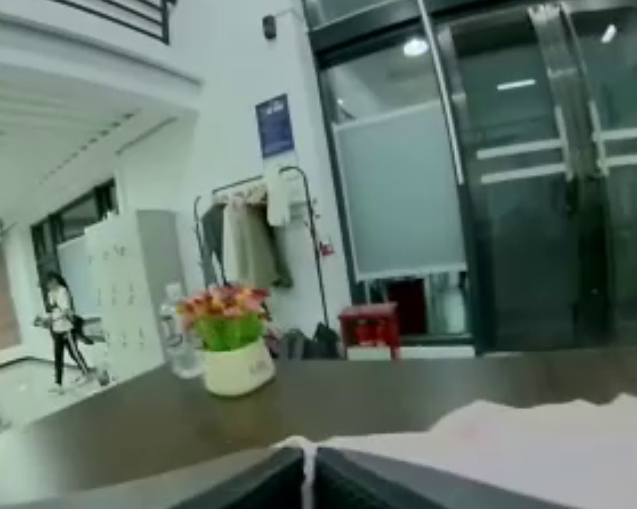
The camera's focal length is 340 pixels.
the spot at pixel 309,411 distance to camera (meters):
0.46
front-most of the spot at pixel 300,300, the spot at pixel 608,384:
spot at pixel 608,384
further back: the spot at pixel 325,434 or the spot at pixel 300,74:
spot at pixel 300,74
the spot at pixel 113,119 observed depth (meters):
3.19
range to the spot at pixel 549,202 (meters):
2.05
